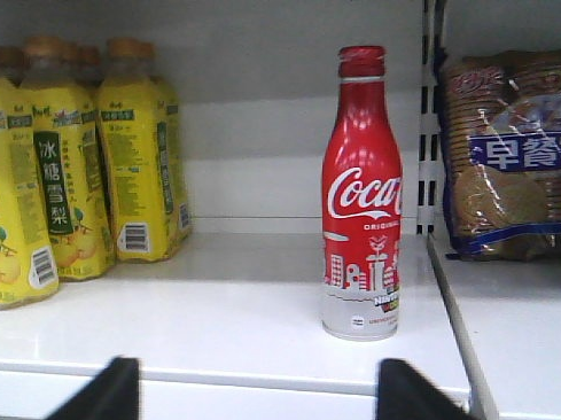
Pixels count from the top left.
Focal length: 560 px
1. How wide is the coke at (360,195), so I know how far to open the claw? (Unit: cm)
Around 5.0 centimeters
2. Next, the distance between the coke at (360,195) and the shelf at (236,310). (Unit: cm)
Around 13.3 centimeters
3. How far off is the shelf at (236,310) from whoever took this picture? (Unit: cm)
Around 42.3 centimeters
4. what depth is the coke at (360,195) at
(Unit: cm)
Around 35.0 centimeters
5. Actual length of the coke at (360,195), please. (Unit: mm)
Around 181 millimeters
